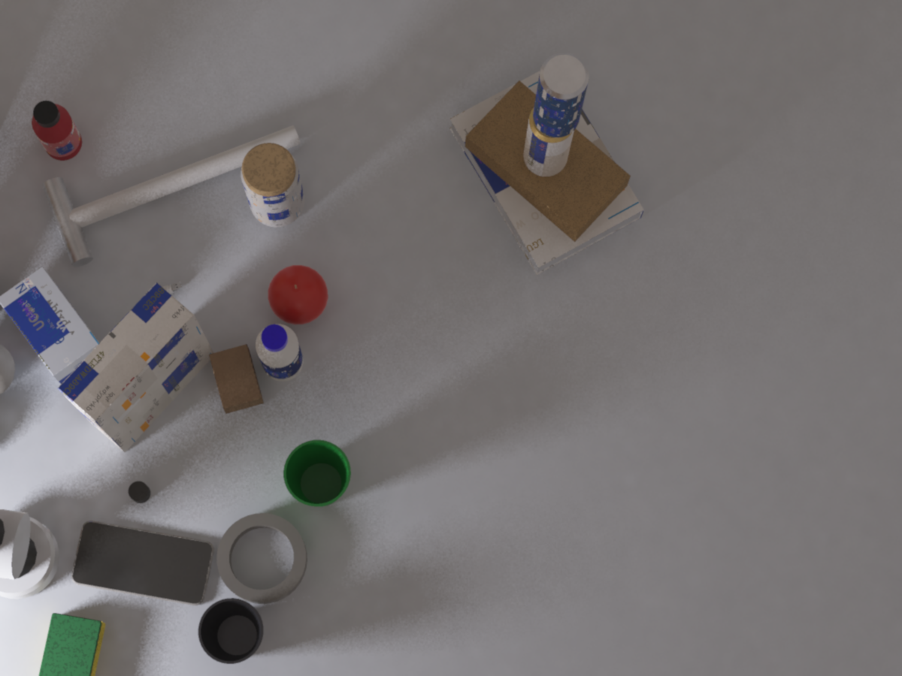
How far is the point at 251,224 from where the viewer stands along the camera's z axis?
2.320 m

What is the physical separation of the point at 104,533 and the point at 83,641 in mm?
132

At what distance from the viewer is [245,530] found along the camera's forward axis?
2.216m

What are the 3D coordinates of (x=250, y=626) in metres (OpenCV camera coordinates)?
(-0.236, 0.340, 2.205)

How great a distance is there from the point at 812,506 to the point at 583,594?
11.67 inches

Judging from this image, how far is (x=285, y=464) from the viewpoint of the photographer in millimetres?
2167

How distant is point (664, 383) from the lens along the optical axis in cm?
228.1

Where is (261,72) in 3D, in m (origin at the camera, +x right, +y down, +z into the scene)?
(-0.239, -0.335, 2.365)

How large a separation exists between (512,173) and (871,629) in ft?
2.264

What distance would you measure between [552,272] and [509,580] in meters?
0.383

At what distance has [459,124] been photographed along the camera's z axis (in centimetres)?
231.5

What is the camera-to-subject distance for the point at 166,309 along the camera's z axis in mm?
2080

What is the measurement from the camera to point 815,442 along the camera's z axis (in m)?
2.267

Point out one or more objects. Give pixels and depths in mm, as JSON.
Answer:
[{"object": "hammer", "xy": [143, 192], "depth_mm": 2301}, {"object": "box", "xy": [138, 367], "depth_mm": 2065}]

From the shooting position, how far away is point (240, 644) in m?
2.201
